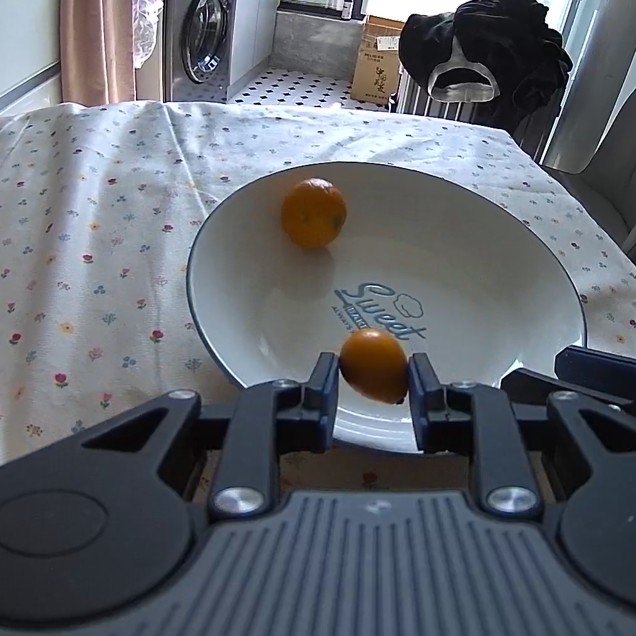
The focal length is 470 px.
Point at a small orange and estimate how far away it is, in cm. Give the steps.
Location: (313, 210)
Endpoints: (313, 178), (313, 248)
Span in pixels = 248 - 178 = 70 px
Real span: about 4.1 cm
Distance from the camera = focal length * real span / span in pixels = 470 * 4.1 / 70 = 27.5 cm
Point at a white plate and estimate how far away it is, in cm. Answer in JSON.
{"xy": [432, 260], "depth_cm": 29.1}
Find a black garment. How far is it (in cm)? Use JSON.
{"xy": [501, 31], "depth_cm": 102.3}
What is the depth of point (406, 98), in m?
1.21
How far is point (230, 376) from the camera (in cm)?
16.6
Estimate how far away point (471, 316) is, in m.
0.26
